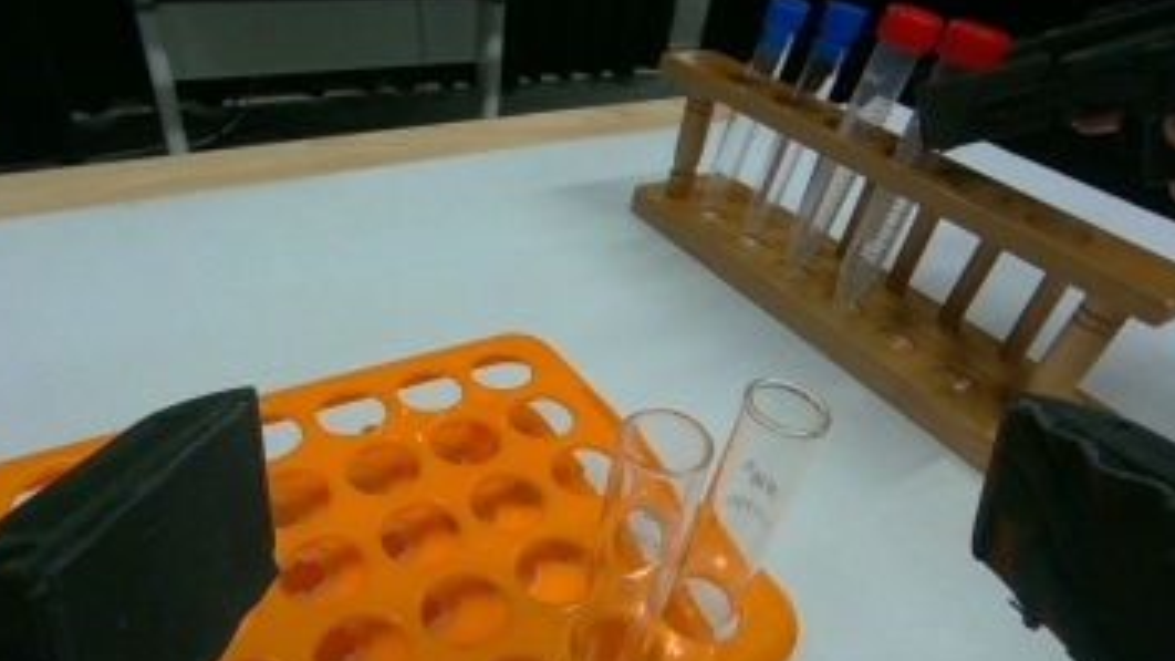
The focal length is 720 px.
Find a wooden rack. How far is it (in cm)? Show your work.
Position in the image: (944, 370)
Opposite edges: (847, 369), (943, 161)
Size in pixels = sqrt((943 - 847)**2 + (369 - 161)**2) = 229 px
Physical size ~ 8.9 cm
Depth = focal length * physical size / size in pixels = 720 * 8.9 / 229 = 28.0 cm
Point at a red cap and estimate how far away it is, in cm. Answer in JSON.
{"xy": [907, 31], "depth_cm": 26.5}
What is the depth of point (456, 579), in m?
0.15
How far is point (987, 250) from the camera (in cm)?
29.9
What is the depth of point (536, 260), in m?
0.36
